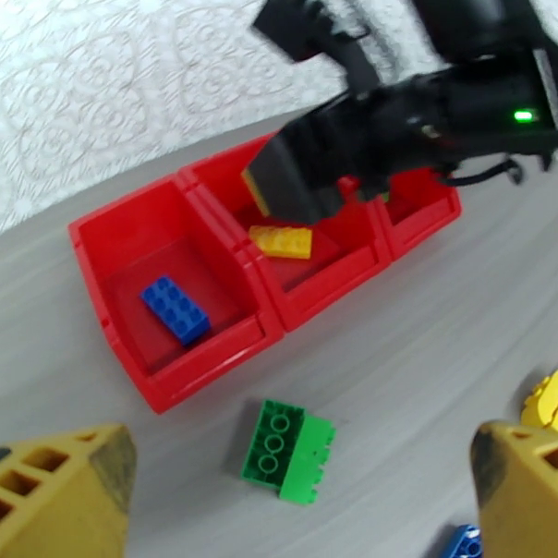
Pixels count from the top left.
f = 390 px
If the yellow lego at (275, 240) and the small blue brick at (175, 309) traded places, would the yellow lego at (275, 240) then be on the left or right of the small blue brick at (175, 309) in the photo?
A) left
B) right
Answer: A)
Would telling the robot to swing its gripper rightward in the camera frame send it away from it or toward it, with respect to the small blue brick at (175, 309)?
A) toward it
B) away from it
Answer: B)
